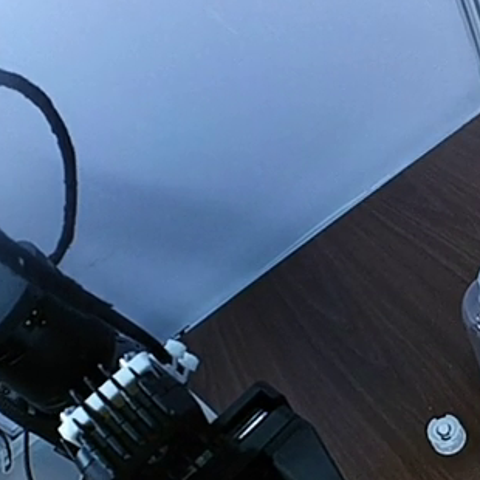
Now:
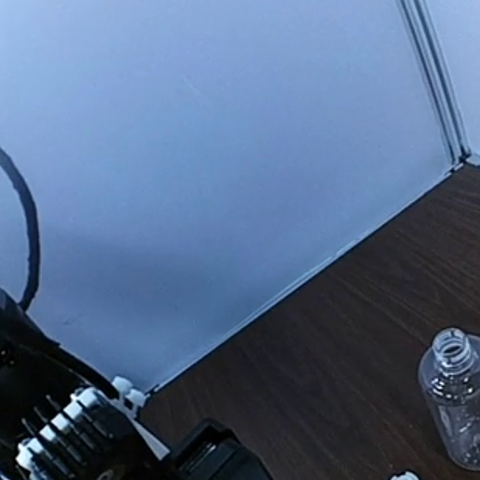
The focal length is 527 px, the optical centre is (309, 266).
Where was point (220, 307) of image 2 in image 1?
[252, 244]
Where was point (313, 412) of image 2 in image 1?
[349, 351]
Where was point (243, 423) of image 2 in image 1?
[277, 363]
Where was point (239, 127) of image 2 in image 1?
[268, 58]
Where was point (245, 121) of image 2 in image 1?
[275, 51]
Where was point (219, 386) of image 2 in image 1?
[251, 325]
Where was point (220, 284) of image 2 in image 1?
[252, 220]
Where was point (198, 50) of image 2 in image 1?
out of view
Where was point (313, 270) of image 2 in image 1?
[348, 205]
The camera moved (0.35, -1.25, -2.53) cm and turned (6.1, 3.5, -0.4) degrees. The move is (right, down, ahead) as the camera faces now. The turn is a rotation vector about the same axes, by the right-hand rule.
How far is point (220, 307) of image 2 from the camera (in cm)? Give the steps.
Same point in image 1: (252, 244)
Lens distortion: small
Without the rotation = (252, 244) rotated by (-6.1, -3.5, 0.4) degrees = (219, 300)
Parallax in y = 300 - 307 = -7 px, too small to triangulate
Depth by eye ≈ 78.8 cm
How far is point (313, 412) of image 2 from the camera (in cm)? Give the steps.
Same point in image 1: (349, 351)
Lens distortion: small
Without the rotation = (349, 351) rotated by (-6.1, -3.5, 0.4) degrees = (316, 410)
Parallax in x = 316 - 313 = 3 px, too small to triangulate
Depth by eye ≈ 60.2 cm
